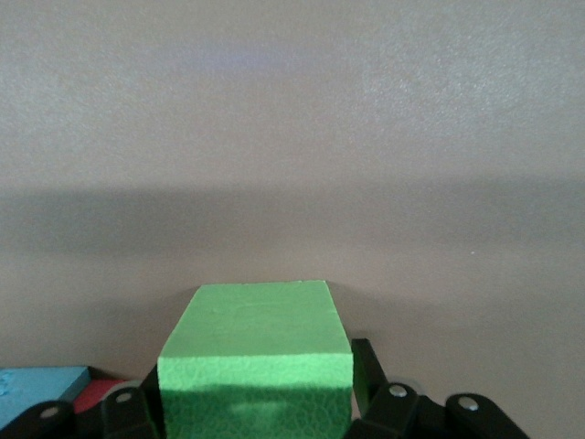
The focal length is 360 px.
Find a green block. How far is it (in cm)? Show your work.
Position in the image: (257, 360)
Endpoints: (158, 359), (352, 359)
Size in pixels = 352 - 158 = 194 px
Real size ≈ 5.9 cm
Depth = focal length · real size / size in pixels = 360 · 5.9 / 194 = 10.9 cm
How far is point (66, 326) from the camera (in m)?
0.17
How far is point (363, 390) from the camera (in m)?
0.13
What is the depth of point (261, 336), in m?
0.12
